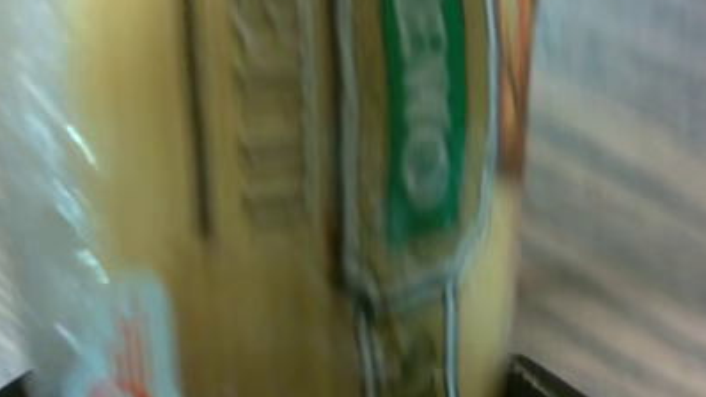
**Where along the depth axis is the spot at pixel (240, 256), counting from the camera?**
Maybe 0.067 metres.

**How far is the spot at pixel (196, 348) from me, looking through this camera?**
Approximately 0.067 metres.

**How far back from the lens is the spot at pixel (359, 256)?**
Somewhere near 0.073 metres.

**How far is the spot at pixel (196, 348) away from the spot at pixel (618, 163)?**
Straight line: 0.087 metres.

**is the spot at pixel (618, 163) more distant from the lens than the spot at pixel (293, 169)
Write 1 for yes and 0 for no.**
1

